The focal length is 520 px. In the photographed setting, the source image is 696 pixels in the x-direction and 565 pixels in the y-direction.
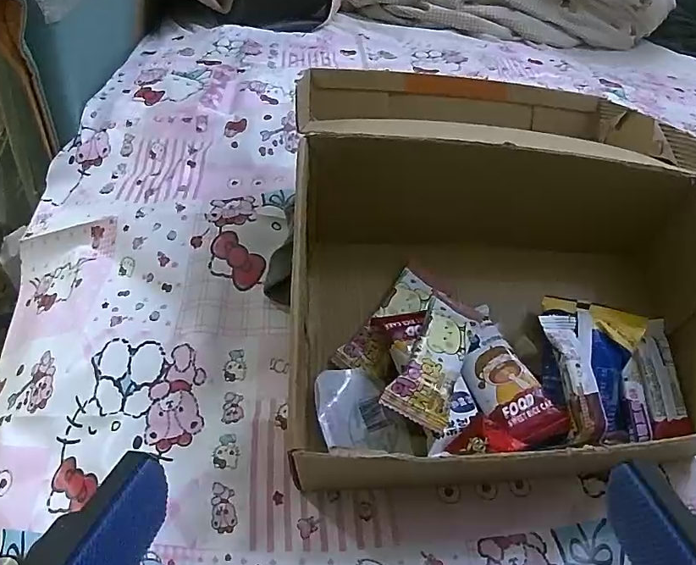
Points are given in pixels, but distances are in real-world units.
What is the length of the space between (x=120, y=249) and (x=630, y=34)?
114.2cm

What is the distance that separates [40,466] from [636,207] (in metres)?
0.44

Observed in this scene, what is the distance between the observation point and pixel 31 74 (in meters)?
0.42

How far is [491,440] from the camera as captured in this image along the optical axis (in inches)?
10.08

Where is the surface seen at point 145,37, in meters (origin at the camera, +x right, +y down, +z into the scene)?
(-0.370, -0.442, 0.819)

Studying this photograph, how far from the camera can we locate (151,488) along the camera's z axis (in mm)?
101

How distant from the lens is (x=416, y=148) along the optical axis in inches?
11.84

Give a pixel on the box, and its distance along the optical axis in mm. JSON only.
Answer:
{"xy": [501, 207], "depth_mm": 343}

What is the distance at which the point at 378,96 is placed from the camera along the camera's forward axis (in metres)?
0.45

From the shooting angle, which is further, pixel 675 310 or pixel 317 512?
pixel 675 310

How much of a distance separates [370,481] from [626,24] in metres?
1.15

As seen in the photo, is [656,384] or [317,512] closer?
[317,512]

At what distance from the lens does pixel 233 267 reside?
399 mm

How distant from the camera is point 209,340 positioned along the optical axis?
351 mm

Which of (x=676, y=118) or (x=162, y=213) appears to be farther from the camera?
(x=676, y=118)

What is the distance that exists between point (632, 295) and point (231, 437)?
12.41 inches

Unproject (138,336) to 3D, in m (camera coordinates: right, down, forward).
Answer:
(-0.148, 0.037, 0.347)

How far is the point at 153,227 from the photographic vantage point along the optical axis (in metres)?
0.42
